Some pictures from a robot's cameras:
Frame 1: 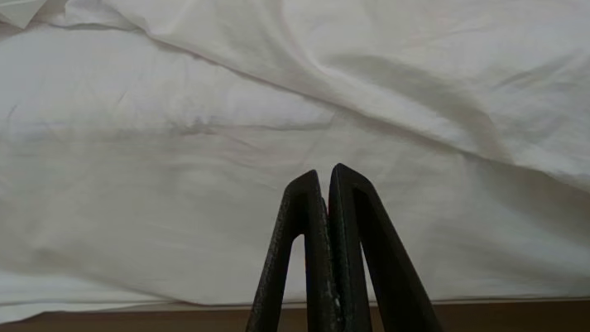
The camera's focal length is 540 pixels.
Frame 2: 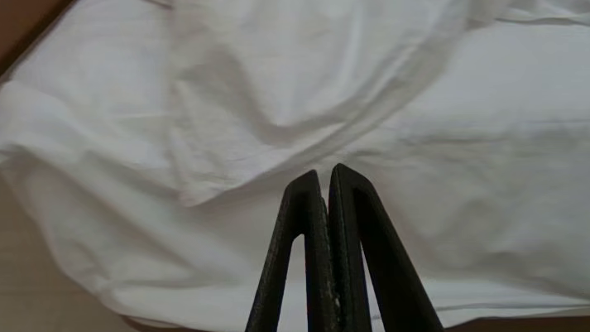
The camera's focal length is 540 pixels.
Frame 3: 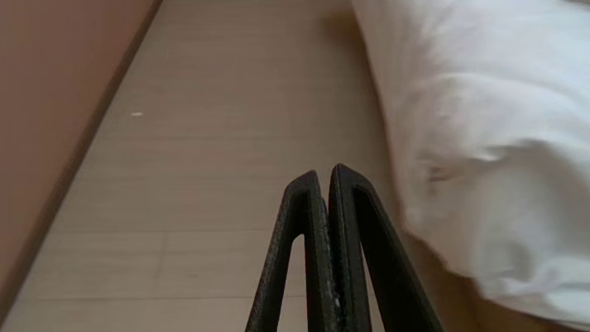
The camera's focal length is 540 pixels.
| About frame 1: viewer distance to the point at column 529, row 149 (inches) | 18.5 |
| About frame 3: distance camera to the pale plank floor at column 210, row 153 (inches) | 54.6 |
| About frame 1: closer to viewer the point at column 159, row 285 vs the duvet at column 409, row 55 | duvet at column 409, row 55 |
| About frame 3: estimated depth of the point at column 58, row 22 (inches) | 50.0 |
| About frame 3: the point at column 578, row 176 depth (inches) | 19.1 |
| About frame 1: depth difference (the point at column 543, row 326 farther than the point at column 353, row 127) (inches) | 8.2 |
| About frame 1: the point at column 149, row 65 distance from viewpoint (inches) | 20.5 |
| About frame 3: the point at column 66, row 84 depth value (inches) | 51.4 |
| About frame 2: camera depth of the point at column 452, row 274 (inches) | 22.3 |
